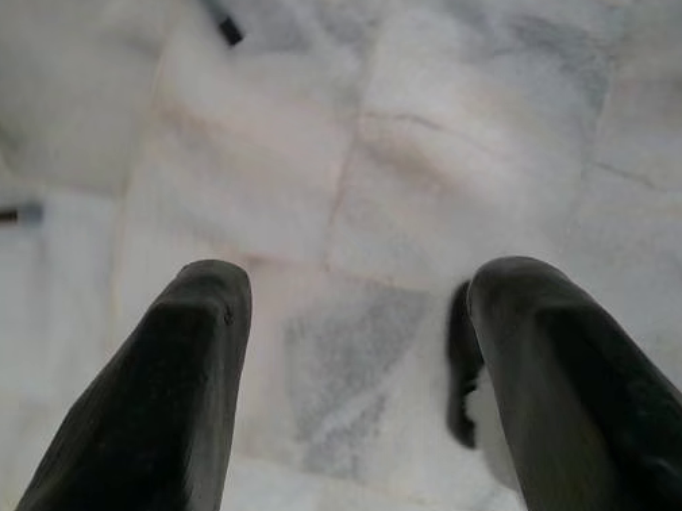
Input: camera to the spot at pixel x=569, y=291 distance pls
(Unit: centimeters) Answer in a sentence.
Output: The camera sees the spot at pixel x=569, y=291 at a depth of 8.2 centimeters.
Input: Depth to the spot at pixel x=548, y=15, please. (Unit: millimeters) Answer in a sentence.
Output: Relative to the camera, the spot at pixel x=548, y=15 sits at a depth of 654 millimeters.
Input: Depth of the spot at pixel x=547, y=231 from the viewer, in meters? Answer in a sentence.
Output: The z-distance from the camera to the spot at pixel x=547, y=231 is 0.648 meters.
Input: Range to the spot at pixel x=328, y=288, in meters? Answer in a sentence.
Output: The distance between the lens and the spot at pixel x=328, y=288 is 0.667 meters.
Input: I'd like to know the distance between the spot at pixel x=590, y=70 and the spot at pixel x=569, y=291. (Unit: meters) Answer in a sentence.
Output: Between the spot at pixel x=590, y=70 and the spot at pixel x=569, y=291, the distance is 0.661 meters.
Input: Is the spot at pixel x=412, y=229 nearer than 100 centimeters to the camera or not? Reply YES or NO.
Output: YES
